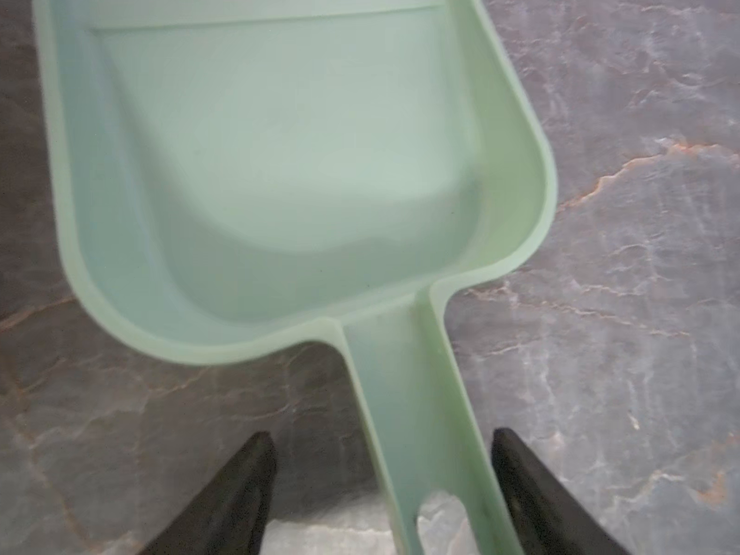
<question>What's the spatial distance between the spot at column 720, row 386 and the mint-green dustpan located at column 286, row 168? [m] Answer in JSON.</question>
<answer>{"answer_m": 0.21}</answer>
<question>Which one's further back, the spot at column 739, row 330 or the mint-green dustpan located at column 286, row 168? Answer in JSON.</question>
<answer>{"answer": "spot at column 739, row 330"}</answer>
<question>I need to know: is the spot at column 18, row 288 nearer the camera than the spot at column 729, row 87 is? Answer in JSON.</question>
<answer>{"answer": true}</answer>
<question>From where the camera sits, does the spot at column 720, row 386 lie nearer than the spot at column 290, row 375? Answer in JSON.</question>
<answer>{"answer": false}</answer>
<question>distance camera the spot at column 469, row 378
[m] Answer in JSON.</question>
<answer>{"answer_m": 0.12}</answer>
